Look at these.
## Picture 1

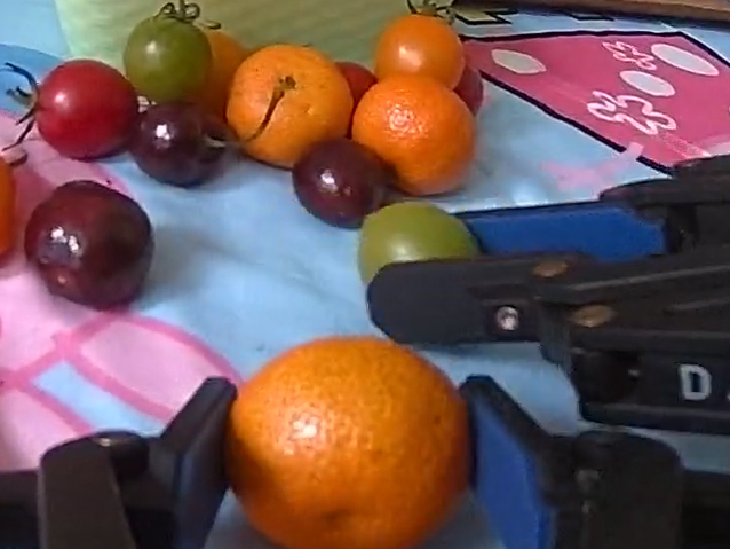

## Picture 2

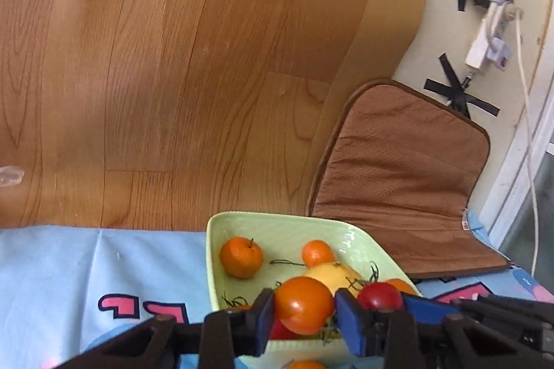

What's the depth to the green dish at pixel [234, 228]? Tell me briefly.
The green dish at pixel [234, 228] sits about 30.6 centimetres away.
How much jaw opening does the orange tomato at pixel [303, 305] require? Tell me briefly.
roughly 2.9 centimetres
